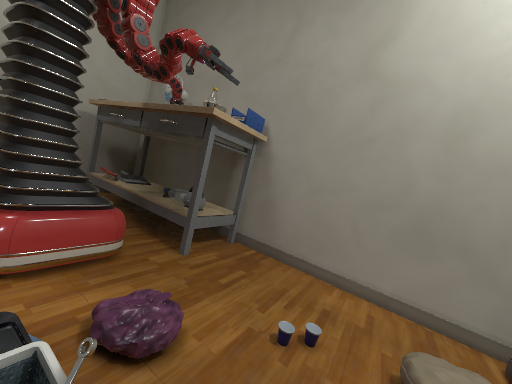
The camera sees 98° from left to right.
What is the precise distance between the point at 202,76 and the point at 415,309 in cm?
242.5

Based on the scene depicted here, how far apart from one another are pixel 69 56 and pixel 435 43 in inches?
70.26

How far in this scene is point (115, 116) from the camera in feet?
5.976

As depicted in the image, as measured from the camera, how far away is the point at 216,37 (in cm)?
208.3

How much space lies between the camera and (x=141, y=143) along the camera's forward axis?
8.536 ft

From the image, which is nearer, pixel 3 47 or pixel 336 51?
pixel 3 47

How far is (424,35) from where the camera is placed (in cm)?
126.6

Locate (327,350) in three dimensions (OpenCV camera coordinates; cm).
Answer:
(27.0, 59.8, 84.0)

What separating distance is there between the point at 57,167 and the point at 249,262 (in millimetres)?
1115

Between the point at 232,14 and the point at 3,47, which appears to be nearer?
the point at 3,47

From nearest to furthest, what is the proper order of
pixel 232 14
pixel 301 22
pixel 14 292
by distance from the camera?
pixel 14 292 → pixel 301 22 → pixel 232 14

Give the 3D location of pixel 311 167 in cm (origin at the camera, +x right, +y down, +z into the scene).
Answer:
(38.9, -17.2, 155.9)

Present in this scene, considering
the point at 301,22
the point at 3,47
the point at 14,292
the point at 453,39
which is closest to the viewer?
the point at 14,292

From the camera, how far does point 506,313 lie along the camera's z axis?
41.26 inches

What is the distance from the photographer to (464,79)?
1168 millimetres

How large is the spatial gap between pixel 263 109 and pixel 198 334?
1557 millimetres

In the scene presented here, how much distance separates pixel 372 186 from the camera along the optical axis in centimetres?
136.0

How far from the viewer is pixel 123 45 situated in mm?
1263

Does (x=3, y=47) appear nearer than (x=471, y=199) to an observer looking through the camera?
Yes

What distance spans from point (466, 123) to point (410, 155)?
28.2cm

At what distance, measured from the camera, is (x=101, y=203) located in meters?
1.064

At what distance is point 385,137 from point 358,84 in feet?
1.291

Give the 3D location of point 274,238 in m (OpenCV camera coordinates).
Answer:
(0.139, 0.350, 1.675)
